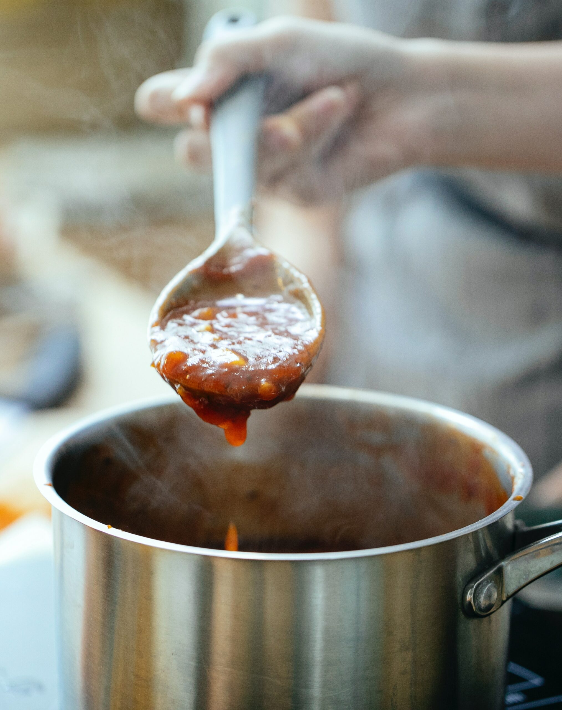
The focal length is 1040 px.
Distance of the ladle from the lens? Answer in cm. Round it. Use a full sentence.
From where the picture was taken, the ladle is about 47 centimetres away.
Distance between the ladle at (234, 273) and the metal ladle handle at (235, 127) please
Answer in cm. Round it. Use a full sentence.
The estimated distance from the metal ladle handle at (235, 127) to the ladle at (234, 273) is 7 centimetres.
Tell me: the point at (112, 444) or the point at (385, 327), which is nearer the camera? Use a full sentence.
Of the two, the point at (112, 444) and the point at (385, 327), the one nearest the camera is the point at (112, 444).
